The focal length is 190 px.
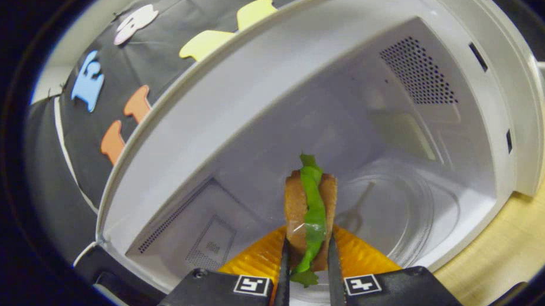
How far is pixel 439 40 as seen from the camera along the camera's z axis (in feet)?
0.163

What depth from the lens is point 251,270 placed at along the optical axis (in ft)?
0.259

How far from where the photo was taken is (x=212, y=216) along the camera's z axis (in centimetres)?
27.2

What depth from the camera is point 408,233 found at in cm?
13.8

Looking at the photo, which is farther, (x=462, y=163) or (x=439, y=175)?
(x=439, y=175)

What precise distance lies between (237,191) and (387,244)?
10.06 inches

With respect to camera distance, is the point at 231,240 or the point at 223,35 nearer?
the point at 231,240

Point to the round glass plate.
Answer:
(395,213)

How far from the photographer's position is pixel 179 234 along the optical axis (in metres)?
0.184

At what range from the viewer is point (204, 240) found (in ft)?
0.718

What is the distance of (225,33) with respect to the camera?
433 mm

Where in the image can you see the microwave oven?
[336, 112]

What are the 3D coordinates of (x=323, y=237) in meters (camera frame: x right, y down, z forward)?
(0.030, 0.061, 0.105)

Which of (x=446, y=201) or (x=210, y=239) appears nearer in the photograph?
(x=446, y=201)

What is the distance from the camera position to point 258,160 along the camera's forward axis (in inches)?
12.29

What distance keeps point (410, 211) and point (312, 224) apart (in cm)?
14.0

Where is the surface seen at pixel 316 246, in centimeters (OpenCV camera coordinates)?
(2.5, 6.7, 10.3)

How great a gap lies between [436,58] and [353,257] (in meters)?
0.139

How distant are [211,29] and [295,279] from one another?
0.651 metres
